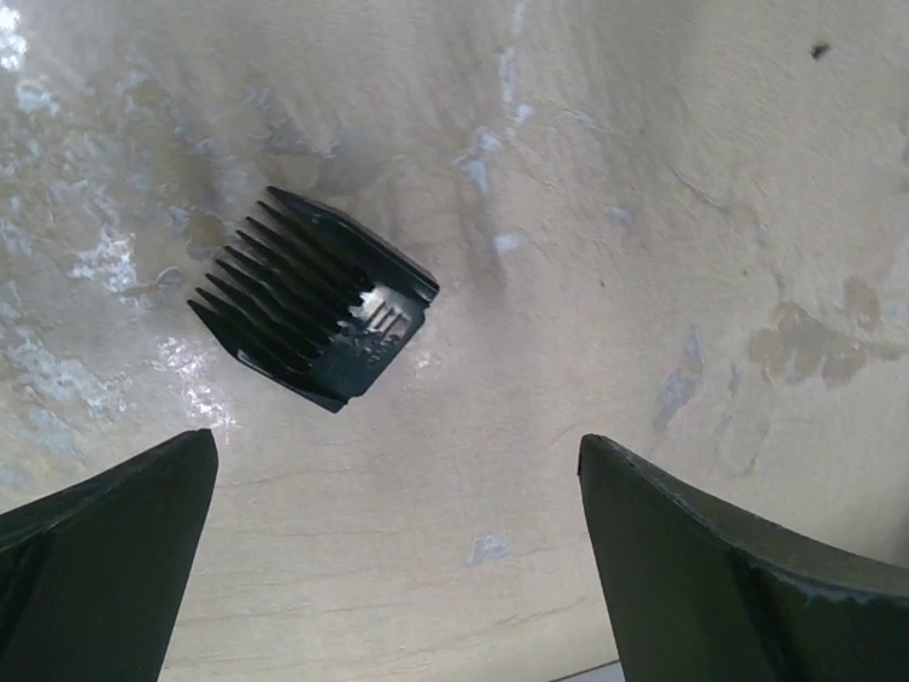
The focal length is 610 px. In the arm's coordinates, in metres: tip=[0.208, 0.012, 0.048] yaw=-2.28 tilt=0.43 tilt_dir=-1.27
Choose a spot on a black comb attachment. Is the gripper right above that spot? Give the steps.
Black comb attachment: pixel (314, 304)
Going straight down, the gripper lands at: (372, 381)
Offset right in the picture ≈ -0.014 m
Offset up in the picture ≈ 0.025 m
Picture right, in the arm's axes = (cos(yaw), sin(yaw)) = (cos(-2.28), sin(-2.28)) = (-0.651, -0.759)
Picture up, in the arm's axes = (-sin(yaw), cos(yaw)) = (0.759, -0.651)
Move = offset right · picture right + offset up · picture up = -0.014 · (-0.651, -0.759) + 0.025 · (0.759, -0.651) = (0.028, -0.006) m
Target = tip + move = (0.208, 0.012) + (0.028, -0.006) = (0.236, 0.006) m
Distance to move = √(0.028² + (-0.006)²) = 0.029 m
Lined up (within 0.02 m)? 0.029 ≥ 0.02, so no
